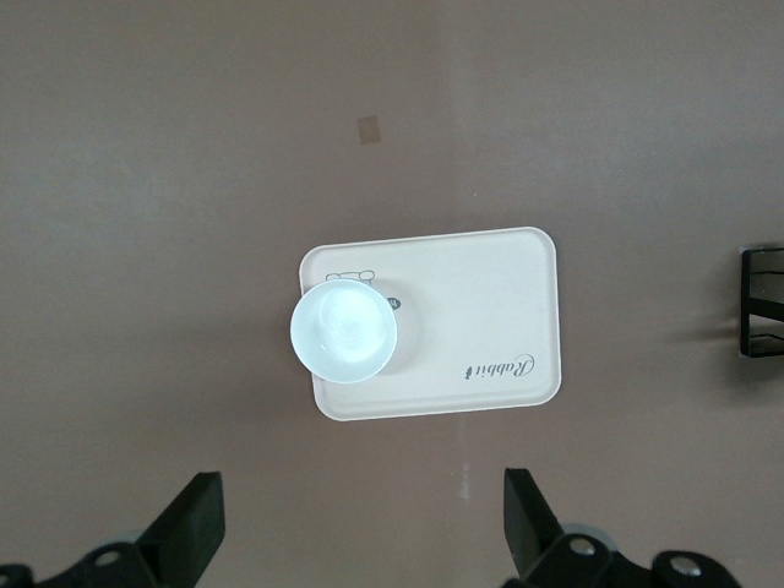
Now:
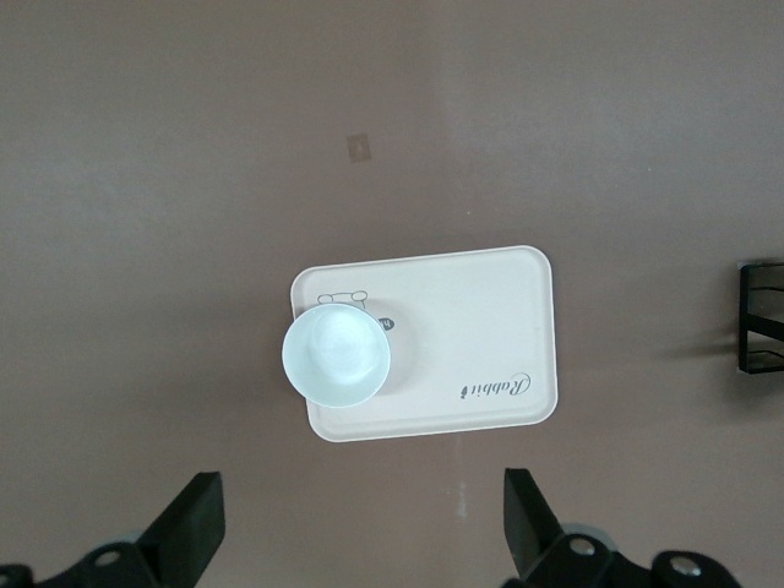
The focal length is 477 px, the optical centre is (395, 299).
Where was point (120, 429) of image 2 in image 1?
[128, 405]
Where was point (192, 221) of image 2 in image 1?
[204, 199]
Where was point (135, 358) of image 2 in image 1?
[144, 334]
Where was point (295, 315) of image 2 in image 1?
[304, 292]
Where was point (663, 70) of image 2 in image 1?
[666, 57]
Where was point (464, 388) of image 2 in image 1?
[469, 369]
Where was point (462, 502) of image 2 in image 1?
[465, 484]
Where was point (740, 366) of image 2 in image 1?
[742, 351]
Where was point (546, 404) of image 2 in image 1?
[550, 386]
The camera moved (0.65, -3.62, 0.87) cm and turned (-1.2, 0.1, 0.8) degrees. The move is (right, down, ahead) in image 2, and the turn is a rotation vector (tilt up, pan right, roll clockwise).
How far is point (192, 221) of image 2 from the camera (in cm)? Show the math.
Same point in image 1: (204, 199)
Lens distortion: small
With the camera's turn undone = (204, 199) rotated by (1.2, -0.1, -0.8) degrees = (201, 191)
Shift in y = 191 − 221 = -30 px
Pixels from centre = 191 − 299 = -108 px
Depth = (focal length × move down − pixels from centre × move ahead) ÷ shift = (477 × (-3.62) − (-108) × 0.87) ÷ (-30) = (-1726.74 − (-93.96)) ÷ (-30) = -1632.78 ÷ (-30) = 54.4 cm
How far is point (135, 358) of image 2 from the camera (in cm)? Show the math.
Same point in image 1: (144, 334)
Lens distortion: small
With the camera's turn undone = (144, 334) rotated by (1.2, -0.1, -0.8) degrees = (144, 328)
Shift in y = 328 − 358 = -30 px
Pixels from centre = 328 − 299 = 29 px
Depth = (focal length × move down − pixels from centre × move ahead) ÷ shift = (477 × (-3.62) − 29 × 0.87) ÷ (-30) = (-1726.74 − 25.23) ÷ (-30) = -1751.97 ÷ (-30) = 58.4 cm
